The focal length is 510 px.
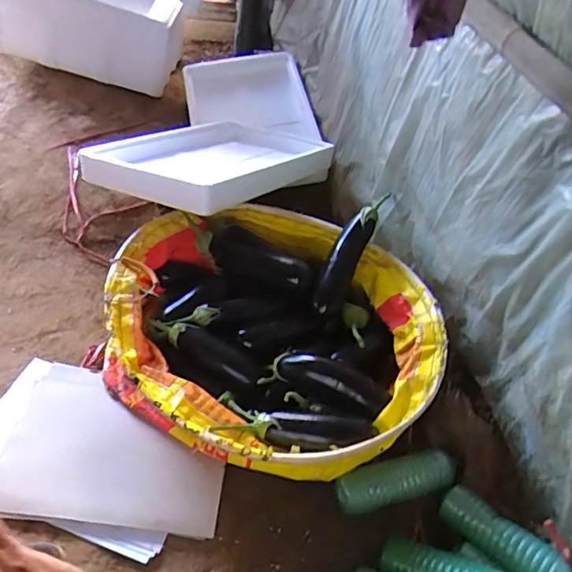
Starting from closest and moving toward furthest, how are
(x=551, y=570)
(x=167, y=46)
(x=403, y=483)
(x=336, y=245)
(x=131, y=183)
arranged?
(x=551, y=570) < (x=403, y=483) < (x=131, y=183) < (x=336, y=245) < (x=167, y=46)

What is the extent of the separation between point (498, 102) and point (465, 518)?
0.71 meters

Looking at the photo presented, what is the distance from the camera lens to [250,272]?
106.1cm

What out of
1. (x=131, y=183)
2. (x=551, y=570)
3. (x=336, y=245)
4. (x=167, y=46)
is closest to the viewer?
(x=551, y=570)

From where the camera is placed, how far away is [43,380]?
97.4 centimetres

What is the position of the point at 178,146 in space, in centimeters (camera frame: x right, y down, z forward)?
(-25.5, -33.0, 121.7)

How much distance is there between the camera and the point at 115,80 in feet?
4.75

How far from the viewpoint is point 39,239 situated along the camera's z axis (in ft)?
3.96

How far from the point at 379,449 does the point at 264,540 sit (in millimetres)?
250

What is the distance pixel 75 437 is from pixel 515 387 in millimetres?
766

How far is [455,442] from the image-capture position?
0.98m

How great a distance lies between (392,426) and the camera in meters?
0.83

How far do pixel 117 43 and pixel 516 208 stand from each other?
110.8 cm

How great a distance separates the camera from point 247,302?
106.2 cm

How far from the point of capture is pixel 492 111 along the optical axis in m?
0.88

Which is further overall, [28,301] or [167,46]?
[167,46]

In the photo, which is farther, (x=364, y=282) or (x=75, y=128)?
(x=75, y=128)

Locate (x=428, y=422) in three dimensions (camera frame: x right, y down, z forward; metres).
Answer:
(0.278, 0.267, 1.000)

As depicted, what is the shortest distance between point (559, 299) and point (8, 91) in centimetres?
155.1

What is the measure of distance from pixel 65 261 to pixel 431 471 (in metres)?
0.90

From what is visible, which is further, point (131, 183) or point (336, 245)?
point (336, 245)

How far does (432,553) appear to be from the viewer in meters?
0.80

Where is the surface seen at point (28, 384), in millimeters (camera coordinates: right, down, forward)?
(-484, 185, 964)
